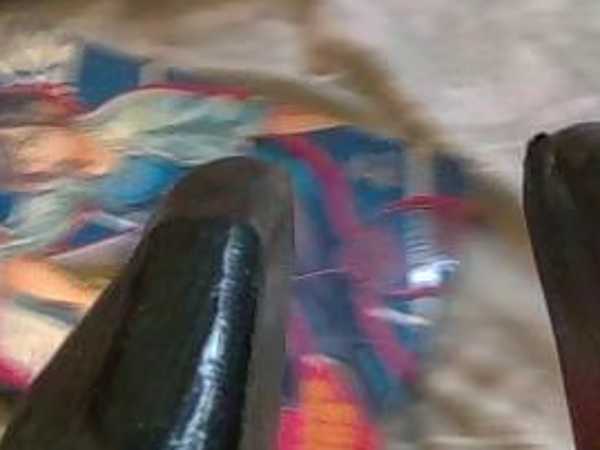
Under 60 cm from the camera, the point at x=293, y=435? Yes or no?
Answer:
Yes.
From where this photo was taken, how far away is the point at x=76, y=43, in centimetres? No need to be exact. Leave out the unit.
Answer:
38
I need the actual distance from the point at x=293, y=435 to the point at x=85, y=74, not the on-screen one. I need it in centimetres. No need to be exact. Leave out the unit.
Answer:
18
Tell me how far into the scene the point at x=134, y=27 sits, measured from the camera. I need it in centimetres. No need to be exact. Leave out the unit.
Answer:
41
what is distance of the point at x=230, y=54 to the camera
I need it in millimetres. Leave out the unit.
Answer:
398
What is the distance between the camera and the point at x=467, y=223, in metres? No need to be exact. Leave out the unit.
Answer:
0.34
